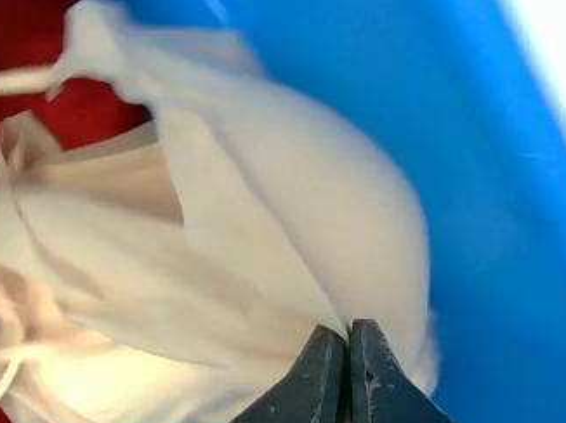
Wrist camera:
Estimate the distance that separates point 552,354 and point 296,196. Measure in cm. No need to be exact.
Roughly 13 cm
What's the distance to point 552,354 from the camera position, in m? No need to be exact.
Roughly 0.24 m
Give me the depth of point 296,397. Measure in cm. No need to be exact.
Roughly 10 cm
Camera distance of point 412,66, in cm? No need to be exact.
Roughly 20 cm
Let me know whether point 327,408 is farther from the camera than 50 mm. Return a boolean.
True
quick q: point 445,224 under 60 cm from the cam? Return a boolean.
True
